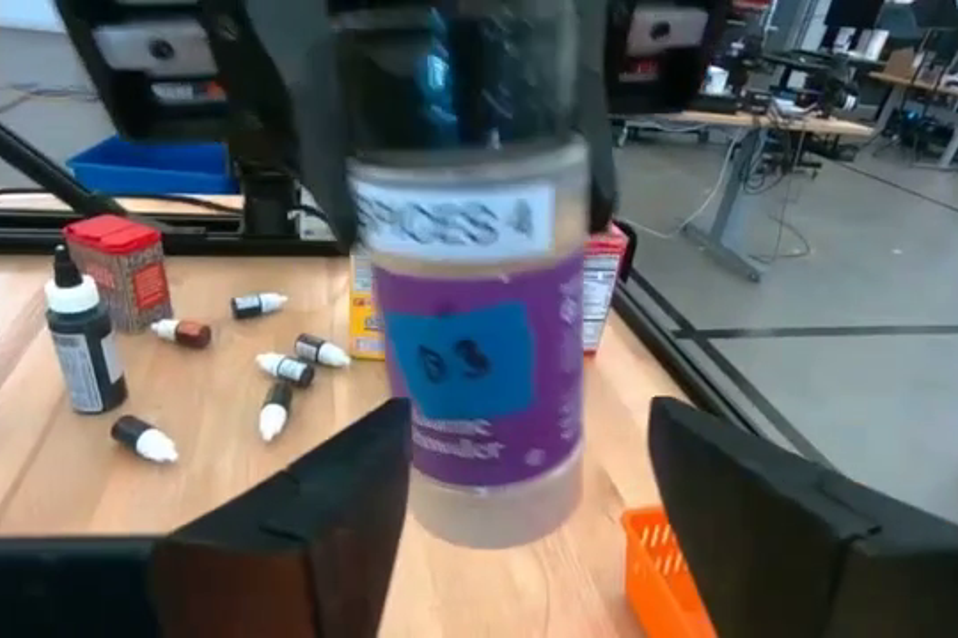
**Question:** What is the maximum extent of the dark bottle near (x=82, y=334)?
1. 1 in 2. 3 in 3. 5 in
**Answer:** 3.

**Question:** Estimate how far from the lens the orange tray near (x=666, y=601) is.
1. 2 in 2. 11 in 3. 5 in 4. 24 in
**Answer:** 2.

